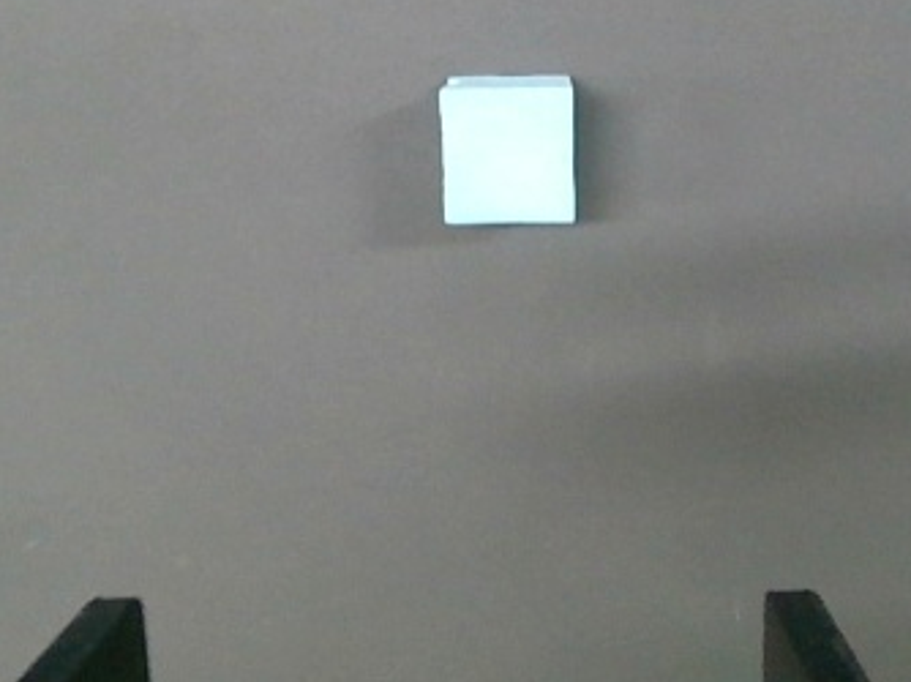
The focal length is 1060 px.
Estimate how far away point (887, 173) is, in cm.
51.7
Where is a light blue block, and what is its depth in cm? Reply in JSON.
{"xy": [511, 151], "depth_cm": 47.7}
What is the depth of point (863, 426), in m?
0.548
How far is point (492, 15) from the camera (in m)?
0.500
